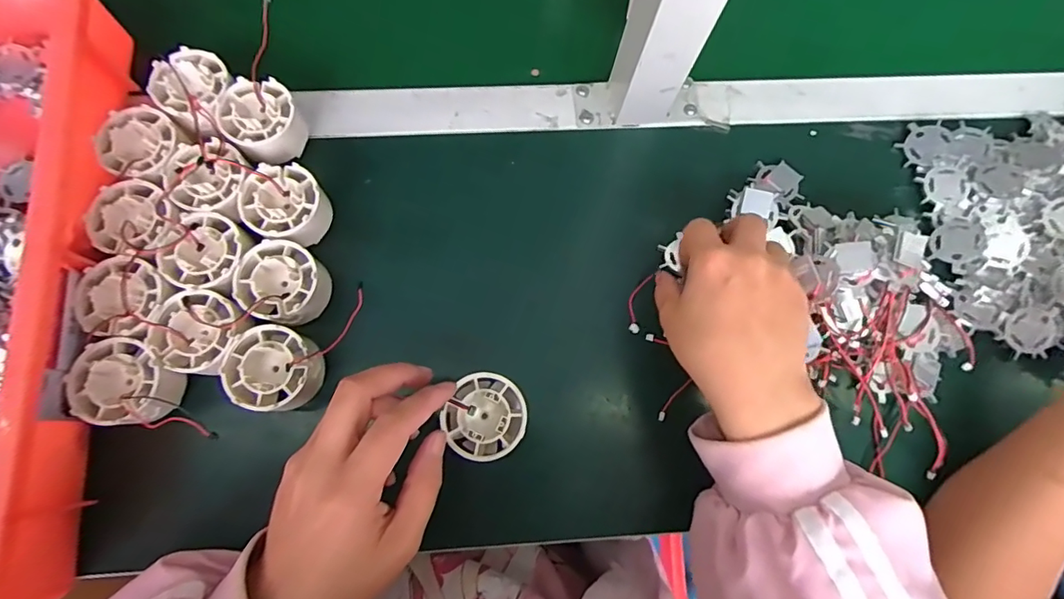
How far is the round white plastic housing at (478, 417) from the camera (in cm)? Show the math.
Edges: (483, 372), (483, 462)
Actual size ≈ 5.7 cm
Size in the image = 462 − 372 = 90 px
Focal length ≈ 510 px
Distance from the camera = focal length × actual size / size in the image = 510 × 5.7 / 90 = 32.3 cm
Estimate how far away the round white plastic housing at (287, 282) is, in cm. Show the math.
Edges: (231, 282), (332, 282)
Actual size ≈ 6.7 cm
Size in the image = 332 − 231 = 101 px
Distance from the camera = focal length × actual size / size in the image = 510 × 6.7 / 101 = 33.8 cm
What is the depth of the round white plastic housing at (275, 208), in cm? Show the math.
Edges: (236, 205), (332, 206)
Actual size ≈ 6.7 cm
Size in the image = √((332 − 236)² + (206 − 205)²) = 96 px
Distance from the camera = focal length × actual size / size in the image = 510 × 6.7 / 96 = 35.6 cm
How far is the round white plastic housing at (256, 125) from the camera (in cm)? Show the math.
Edges: (216, 125), (307, 125)
Actual size ≈ 6.6 cm
Size in the image = 307 − 216 = 91 px
Distance from the camera = focal length × actual size / size in the image = 510 × 6.6 / 91 = 37.0 cm
